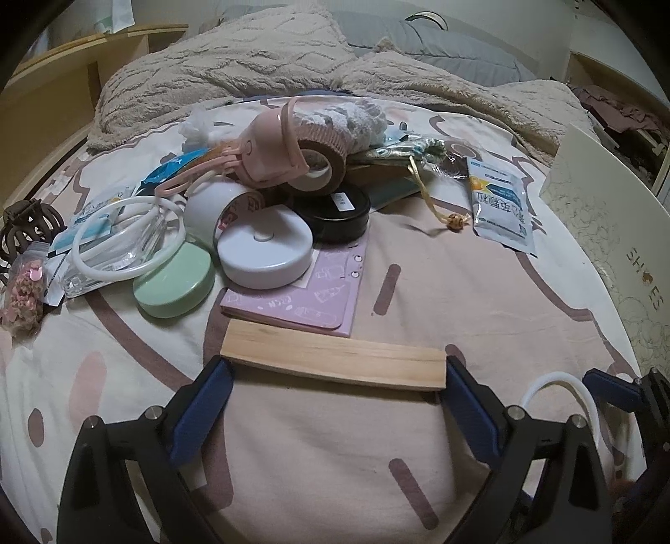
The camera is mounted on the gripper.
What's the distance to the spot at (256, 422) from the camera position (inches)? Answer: about 3.5 in
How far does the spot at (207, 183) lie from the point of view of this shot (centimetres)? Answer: about 12.1 cm
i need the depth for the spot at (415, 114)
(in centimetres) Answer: about 31.7 cm
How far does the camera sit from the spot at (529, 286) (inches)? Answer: about 5.6 in
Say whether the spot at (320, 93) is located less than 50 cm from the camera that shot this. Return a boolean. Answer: true
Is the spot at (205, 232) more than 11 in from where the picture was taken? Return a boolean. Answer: false
